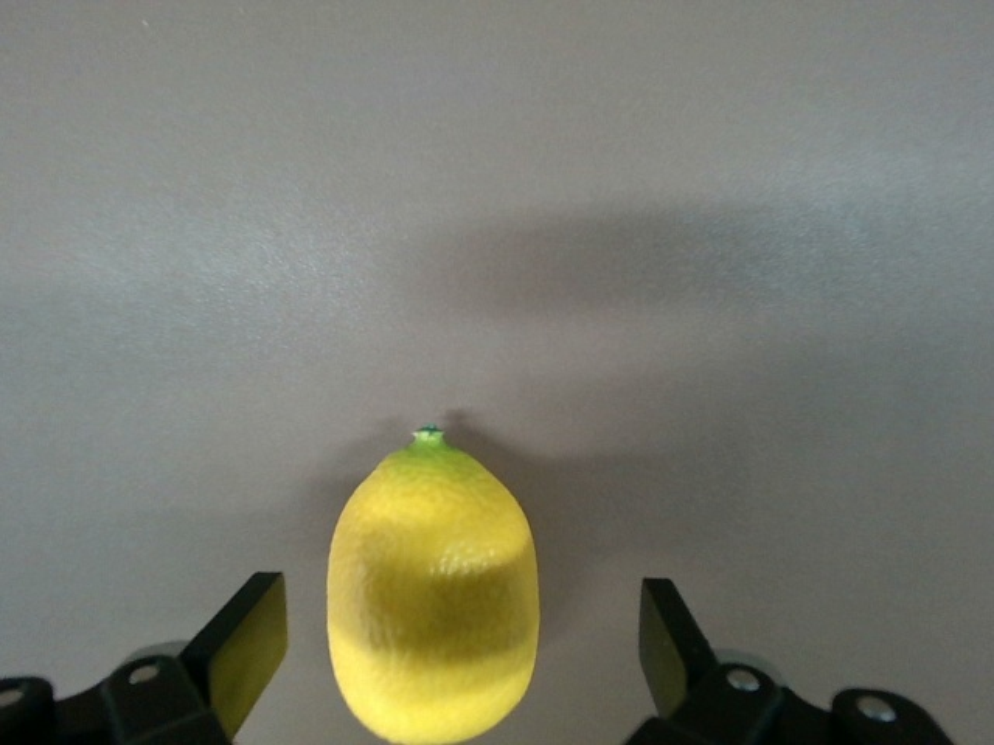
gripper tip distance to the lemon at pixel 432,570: 19 millimeters
